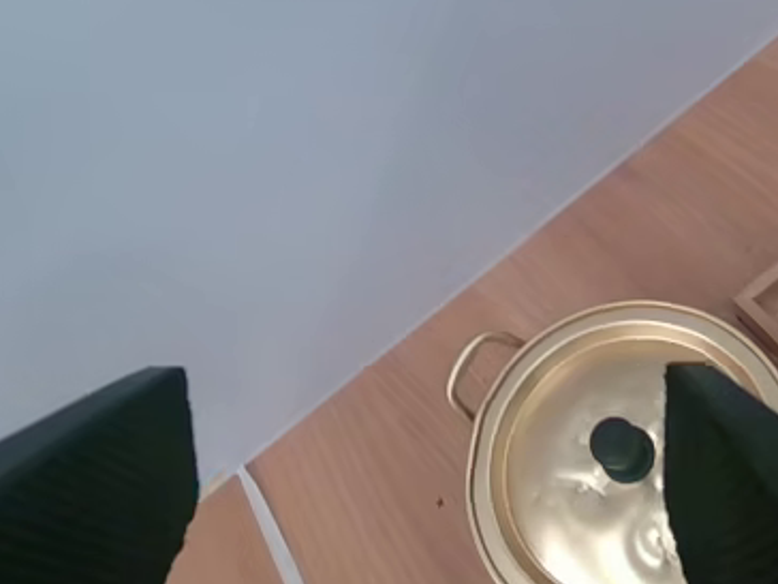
Prompt: Which half of the frame is the worse place to drop a tool that must not touch the black knob, left or right?
A: right
B: left
Response: A

Prompt: Someone facing the camera is told to glance toward the lid. With 12 o'clock straight ahead, should they glance nearer 3 o'clock or 9 o'clock?
A: 3 o'clock
B: 9 o'clock
Response: B

Prompt: A hand reaching in from which edge of the photo is less likely to knock the black knob, right or left?
A: left
B: right
Response: A

